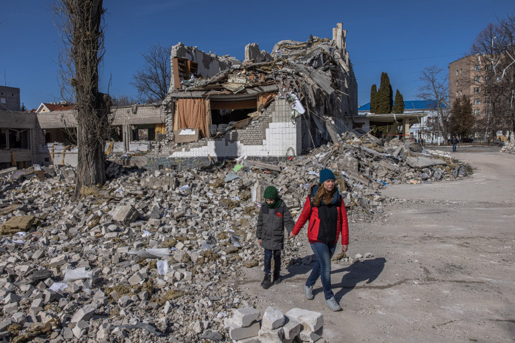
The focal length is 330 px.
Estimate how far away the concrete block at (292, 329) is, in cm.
310.4
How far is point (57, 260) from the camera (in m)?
5.578
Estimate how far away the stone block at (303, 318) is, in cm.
323.4
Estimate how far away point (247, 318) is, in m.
3.281
